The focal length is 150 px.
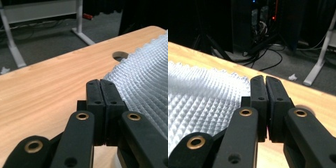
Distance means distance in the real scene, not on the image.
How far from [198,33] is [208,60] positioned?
3.447 feet

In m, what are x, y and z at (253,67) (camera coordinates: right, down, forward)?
(0.017, -0.166, 1.536)

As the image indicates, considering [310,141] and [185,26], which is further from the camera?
[185,26]

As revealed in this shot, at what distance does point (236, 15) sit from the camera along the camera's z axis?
137.3cm

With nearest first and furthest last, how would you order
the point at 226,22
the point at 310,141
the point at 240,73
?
1. the point at 310,141
2. the point at 240,73
3. the point at 226,22

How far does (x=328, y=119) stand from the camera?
292mm

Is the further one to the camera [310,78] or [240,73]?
[310,78]

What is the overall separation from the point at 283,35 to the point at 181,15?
3.462 ft

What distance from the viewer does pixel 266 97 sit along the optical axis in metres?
0.084

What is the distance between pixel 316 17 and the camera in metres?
1.635

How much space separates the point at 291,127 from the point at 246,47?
60.66 inches

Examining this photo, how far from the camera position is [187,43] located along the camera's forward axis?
1356 mm

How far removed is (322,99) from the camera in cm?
33.2

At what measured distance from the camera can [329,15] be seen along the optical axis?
1.551 metres

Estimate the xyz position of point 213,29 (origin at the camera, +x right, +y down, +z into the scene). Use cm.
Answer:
(-37.3, -52.1, 145.4)

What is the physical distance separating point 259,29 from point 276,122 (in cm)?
172.9

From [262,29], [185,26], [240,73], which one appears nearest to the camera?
[240,73]

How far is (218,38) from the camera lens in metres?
1.545

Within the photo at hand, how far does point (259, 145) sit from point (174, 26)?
4.224 feet

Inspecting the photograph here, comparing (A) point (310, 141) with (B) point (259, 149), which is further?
(B) point (259, 149)

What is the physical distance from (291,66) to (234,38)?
633 millimetres

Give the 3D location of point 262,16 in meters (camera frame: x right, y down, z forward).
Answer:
(0.113, -0.752, 1.687)

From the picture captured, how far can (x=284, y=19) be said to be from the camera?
1674 millimetres
